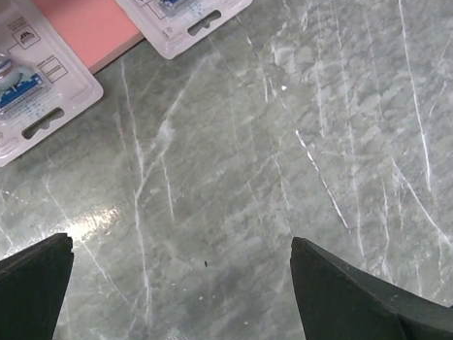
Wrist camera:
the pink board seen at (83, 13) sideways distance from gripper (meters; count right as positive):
-0.09
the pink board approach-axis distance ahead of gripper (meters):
0.24
